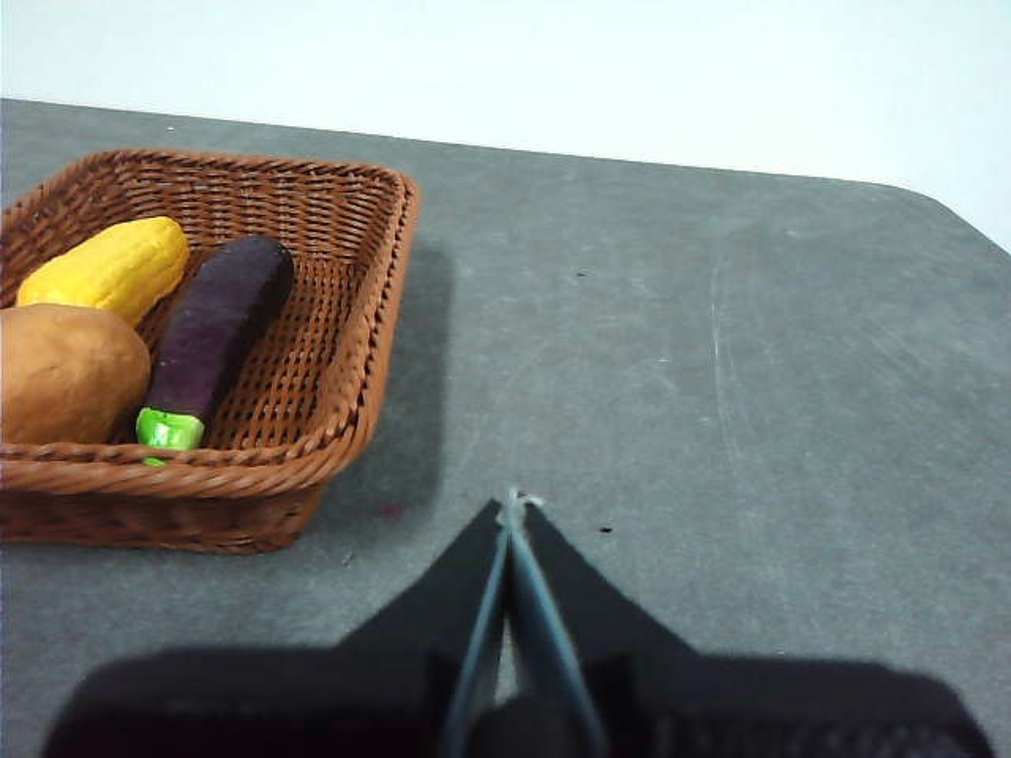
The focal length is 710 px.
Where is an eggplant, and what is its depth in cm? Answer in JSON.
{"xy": [240, 288], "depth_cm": 33.4}
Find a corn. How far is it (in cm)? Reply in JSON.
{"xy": [131, 264], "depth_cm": 34.1}
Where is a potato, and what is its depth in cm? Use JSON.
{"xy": [75, 363], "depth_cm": 24.9}
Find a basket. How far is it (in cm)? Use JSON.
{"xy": [296, 417], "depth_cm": 32.7}
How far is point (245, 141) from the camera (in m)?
0.642
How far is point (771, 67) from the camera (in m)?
0.658
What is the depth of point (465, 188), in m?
0.603
